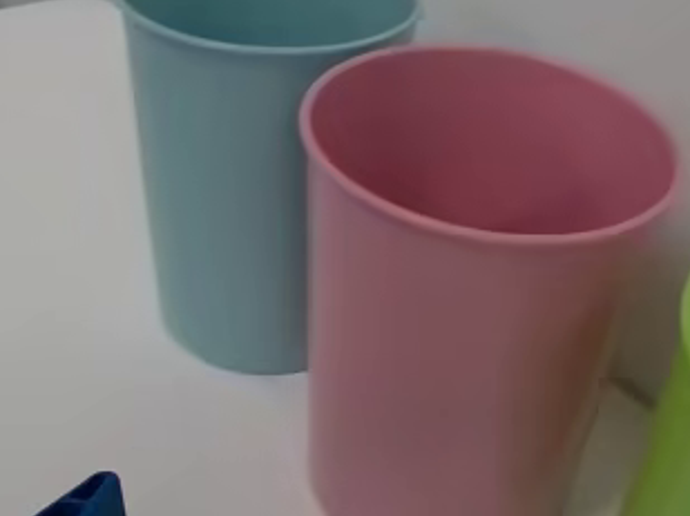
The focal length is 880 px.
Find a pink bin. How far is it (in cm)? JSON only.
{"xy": [467, 347], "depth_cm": 34.9}
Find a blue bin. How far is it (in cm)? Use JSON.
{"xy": [253, 168], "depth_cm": 45.7}
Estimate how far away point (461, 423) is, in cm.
37.8
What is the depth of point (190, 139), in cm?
45.1
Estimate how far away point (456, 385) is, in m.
0.364
